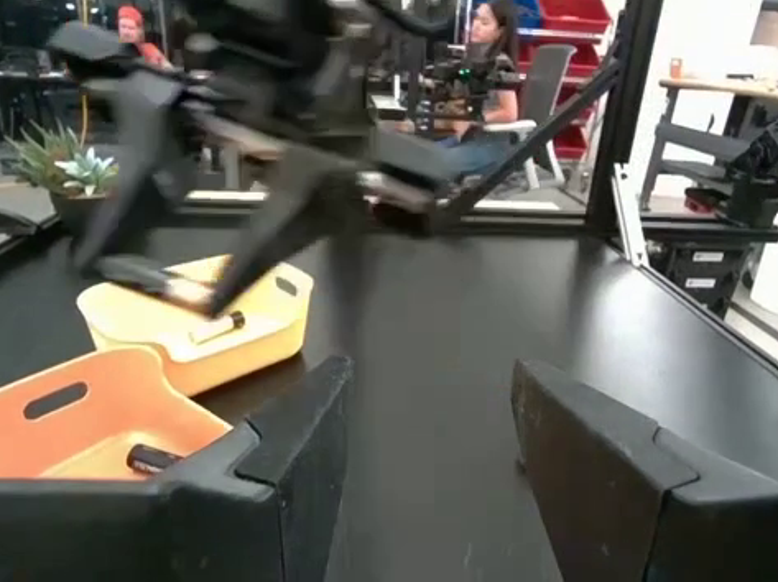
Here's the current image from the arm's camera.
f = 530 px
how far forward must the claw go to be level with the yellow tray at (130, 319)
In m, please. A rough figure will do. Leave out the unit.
0.28

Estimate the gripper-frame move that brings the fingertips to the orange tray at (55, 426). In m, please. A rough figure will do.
0.19 to the left; 0.12 down; 0.15 forward

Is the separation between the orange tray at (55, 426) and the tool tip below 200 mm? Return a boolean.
False

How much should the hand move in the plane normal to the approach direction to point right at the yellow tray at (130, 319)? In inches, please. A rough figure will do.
8 to the left; 4 down

